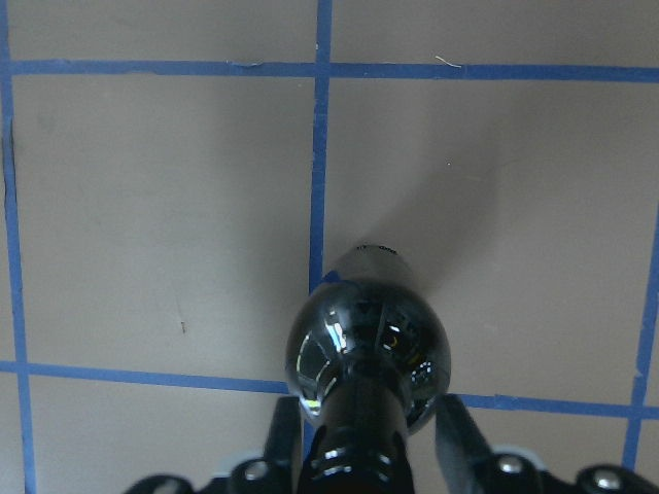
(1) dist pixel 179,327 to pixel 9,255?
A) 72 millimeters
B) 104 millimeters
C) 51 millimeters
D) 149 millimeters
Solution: D) 149 millimeters
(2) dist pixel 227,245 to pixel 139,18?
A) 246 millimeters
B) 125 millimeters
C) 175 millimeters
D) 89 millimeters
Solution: C) 175 millimeters
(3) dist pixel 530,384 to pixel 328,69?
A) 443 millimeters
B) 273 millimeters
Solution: B) 273 millimeters
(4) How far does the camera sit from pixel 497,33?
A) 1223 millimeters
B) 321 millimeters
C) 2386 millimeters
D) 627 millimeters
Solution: B) 321 millimeters
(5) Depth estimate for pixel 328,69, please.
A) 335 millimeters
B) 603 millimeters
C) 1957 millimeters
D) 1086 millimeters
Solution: A) 335 millimeters
